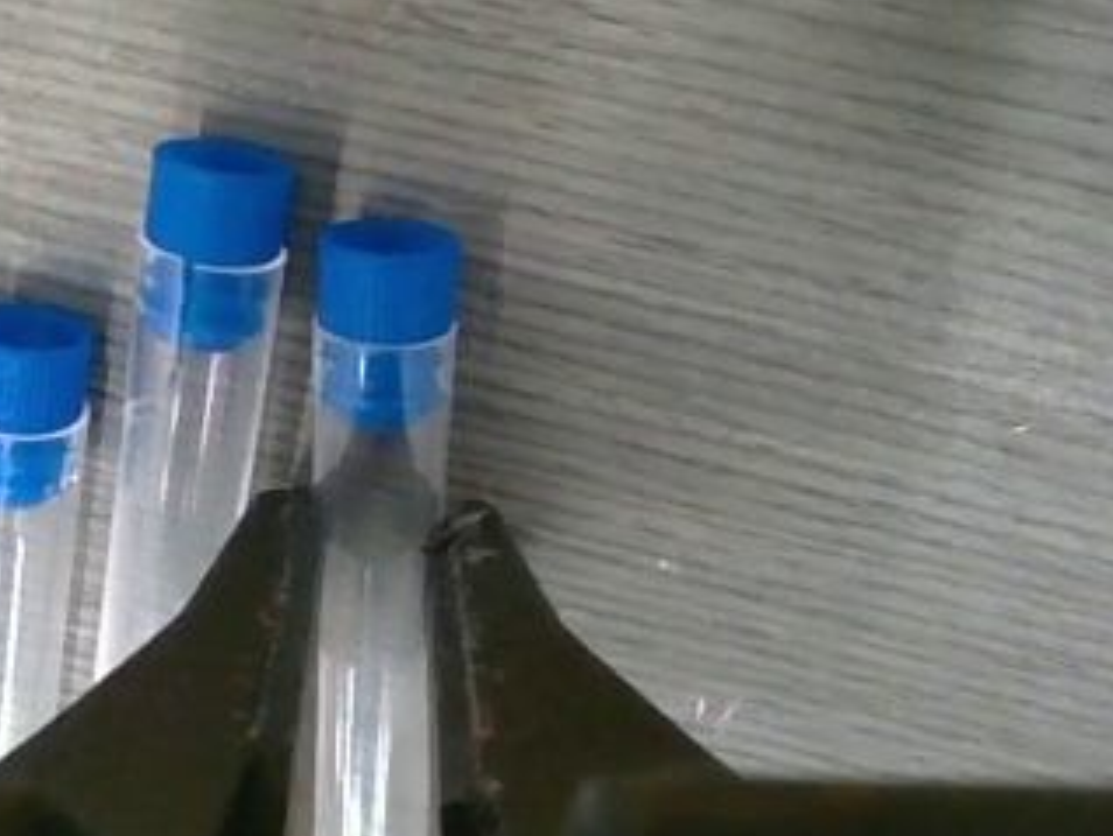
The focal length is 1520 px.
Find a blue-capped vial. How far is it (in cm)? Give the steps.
Location: (218, 201)
Endpoints: (119, 402), (265, 420)
Size in the image = √((265 - 119)² + (420 - 402)²) = 147 px
True size ≈ 1.4 cm
Depth = focal length × true size / size in the image = 1520 × 1.4 / 147 = 14.5 cm
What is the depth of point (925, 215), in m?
0.134
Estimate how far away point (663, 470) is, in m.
0.146
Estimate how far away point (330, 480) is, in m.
0.145
